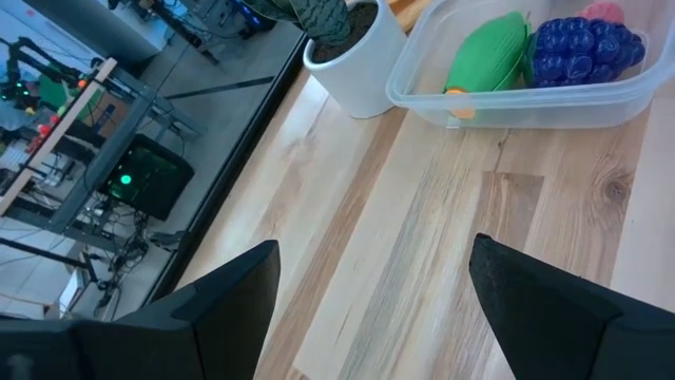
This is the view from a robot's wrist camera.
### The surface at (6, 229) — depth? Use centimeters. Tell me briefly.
About 280 cm from the camera.

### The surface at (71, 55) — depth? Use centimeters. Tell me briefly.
About 422 cm from the camera.

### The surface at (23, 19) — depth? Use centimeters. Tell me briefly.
About 392 cm from the camera.

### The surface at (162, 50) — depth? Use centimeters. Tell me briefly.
About 472 cm from the camera.

